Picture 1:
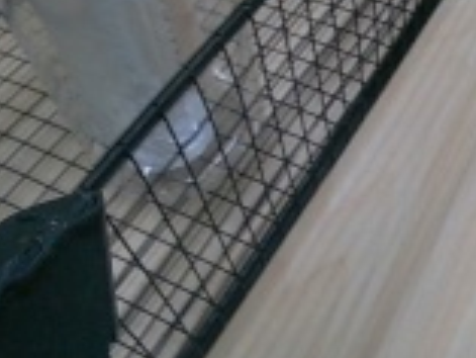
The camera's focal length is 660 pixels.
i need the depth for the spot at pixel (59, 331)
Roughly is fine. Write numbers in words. eight centimetres
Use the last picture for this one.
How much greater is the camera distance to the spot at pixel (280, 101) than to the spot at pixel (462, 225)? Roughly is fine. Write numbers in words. five centimetres
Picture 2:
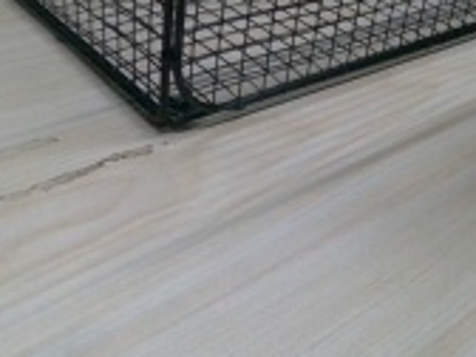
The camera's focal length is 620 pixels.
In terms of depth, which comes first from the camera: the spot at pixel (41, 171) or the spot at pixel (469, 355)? the spot at pixel (469, 355)
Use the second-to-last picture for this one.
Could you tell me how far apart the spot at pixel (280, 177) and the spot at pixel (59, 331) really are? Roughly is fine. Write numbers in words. twenty centimetres
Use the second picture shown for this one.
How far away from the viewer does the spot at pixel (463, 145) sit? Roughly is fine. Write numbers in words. twenty-seven centimetres
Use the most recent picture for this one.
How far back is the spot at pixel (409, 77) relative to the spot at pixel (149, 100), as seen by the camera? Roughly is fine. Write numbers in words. six centimetres
